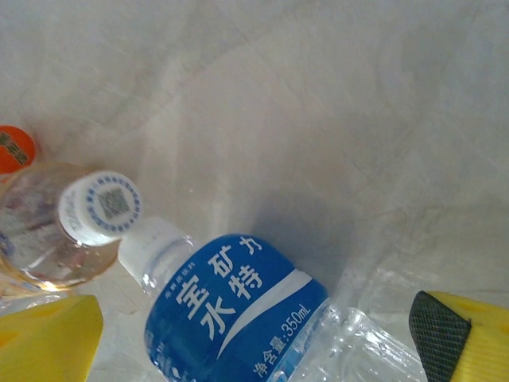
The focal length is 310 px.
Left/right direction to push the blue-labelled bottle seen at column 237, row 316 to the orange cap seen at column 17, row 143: left.
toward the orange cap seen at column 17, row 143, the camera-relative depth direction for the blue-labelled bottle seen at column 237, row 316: farther
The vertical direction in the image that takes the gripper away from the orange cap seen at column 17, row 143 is down.
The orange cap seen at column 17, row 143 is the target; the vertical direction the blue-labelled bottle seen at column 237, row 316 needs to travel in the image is up.
